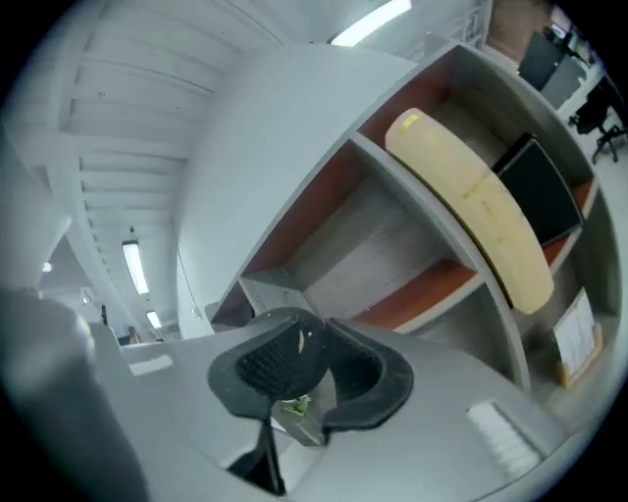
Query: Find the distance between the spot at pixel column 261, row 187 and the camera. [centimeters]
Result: 44.4 cm.
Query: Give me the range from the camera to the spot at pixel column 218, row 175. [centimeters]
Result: 62.6 cm.
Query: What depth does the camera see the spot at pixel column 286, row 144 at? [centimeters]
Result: 37.8 cm.
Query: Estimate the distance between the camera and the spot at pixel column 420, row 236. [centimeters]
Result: 22.7 cm.
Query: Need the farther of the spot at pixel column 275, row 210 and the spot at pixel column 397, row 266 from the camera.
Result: The spot at pixel column 275, row 210.
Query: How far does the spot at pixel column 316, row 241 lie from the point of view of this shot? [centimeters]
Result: 33.2 cm.
